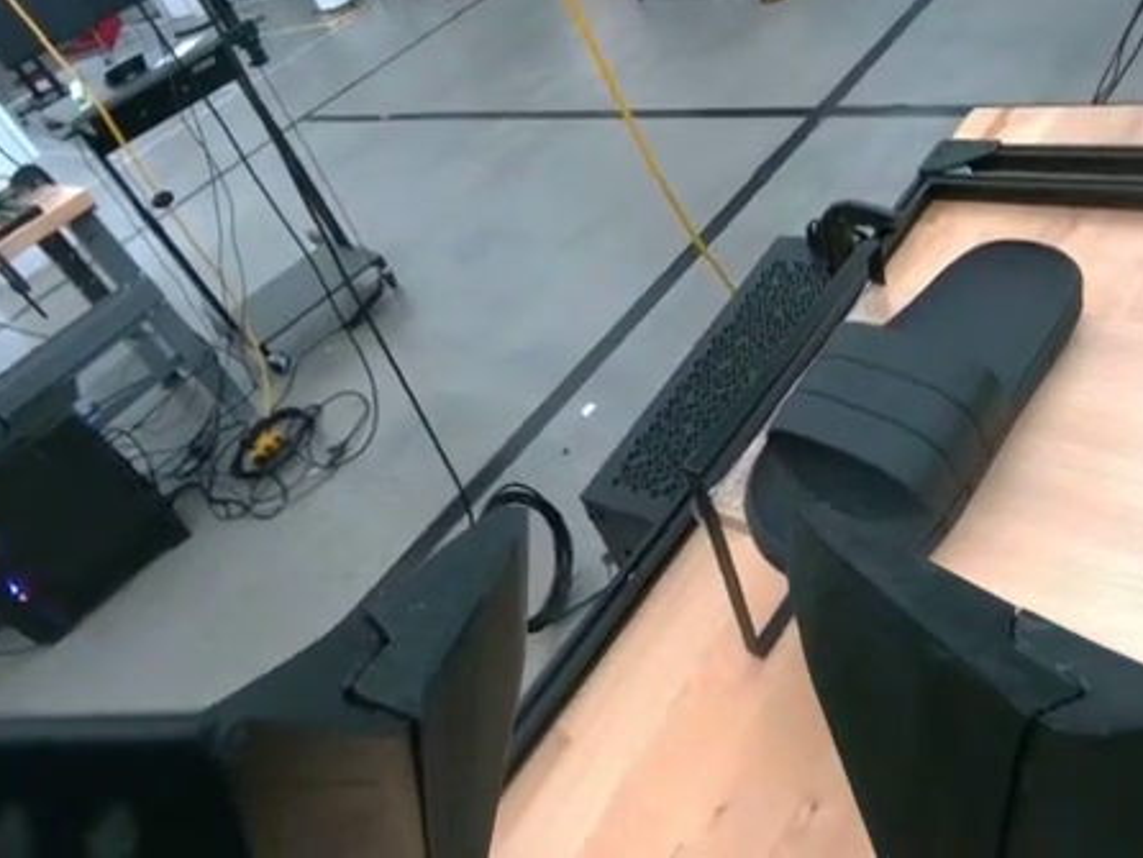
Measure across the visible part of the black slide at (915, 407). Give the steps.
True size ≈ 8.9 cm
Edge pixels: (823, 349), (992, 456)
Size in the image = √((992 - 823)² + (456 - 349)²) = 200 px
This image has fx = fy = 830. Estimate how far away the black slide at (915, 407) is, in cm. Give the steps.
Depth = focal length · true size / size in the image = 830 · 8.9 / 200 = 36.9 cm
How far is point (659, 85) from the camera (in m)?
3.546
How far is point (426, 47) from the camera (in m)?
5.108
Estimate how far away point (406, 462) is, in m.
2.211
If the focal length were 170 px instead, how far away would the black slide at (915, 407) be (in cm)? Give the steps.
Depth = focal length · true size / size in the image = 170 · 8.9 / 200 = 7.6 cm
